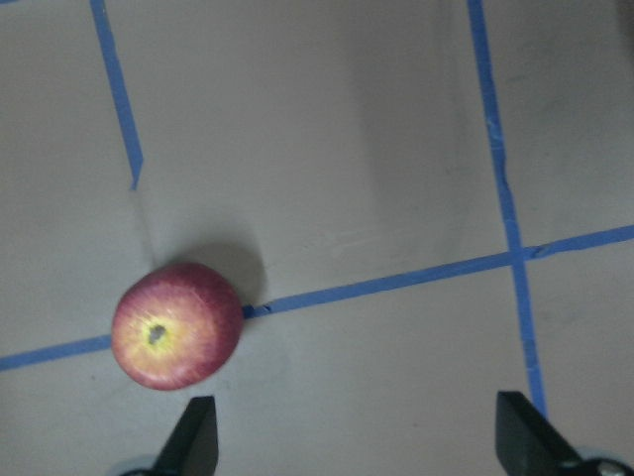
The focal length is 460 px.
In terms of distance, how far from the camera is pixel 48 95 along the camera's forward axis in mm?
303

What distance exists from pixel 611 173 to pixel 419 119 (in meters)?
0.14

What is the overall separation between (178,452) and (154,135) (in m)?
0.24

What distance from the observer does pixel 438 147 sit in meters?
0.31

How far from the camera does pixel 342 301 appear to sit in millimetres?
325

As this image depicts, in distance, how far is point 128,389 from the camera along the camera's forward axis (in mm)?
333

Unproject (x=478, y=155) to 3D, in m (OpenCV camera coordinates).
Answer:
(0.108, -0.056, 0.312)

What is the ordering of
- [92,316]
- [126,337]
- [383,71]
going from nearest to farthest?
1. [126,337]
2. [383,71]
3. [92,316]

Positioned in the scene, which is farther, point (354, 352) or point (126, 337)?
point (354, 352)

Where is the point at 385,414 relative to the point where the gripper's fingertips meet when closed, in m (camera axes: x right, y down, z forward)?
(0.037, 0.071, 0.177)

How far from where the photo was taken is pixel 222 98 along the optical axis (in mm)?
304

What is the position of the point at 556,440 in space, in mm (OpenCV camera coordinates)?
(59, 50, 113)

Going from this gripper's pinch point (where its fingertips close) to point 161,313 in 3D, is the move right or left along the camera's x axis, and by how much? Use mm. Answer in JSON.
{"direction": "left", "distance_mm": 103}

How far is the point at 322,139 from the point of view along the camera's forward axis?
30.9cm

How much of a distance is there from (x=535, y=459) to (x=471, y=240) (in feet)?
0.71

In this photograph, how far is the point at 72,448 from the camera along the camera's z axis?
0.34m

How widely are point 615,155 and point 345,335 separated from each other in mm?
223

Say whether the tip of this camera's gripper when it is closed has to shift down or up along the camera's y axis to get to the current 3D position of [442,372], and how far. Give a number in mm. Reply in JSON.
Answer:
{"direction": "down", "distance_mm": 40}

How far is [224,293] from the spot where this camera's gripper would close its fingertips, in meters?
0.15

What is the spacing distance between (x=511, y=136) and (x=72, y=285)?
319 millimetres

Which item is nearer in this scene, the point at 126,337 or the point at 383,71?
the point at 126,337

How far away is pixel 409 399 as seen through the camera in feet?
1.10

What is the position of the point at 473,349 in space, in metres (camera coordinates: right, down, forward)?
(0.111, 0.080, 0.331)

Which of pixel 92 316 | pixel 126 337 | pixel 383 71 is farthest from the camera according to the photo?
pixel 92 316

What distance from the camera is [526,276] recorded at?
324 mm

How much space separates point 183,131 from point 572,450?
27.6cm
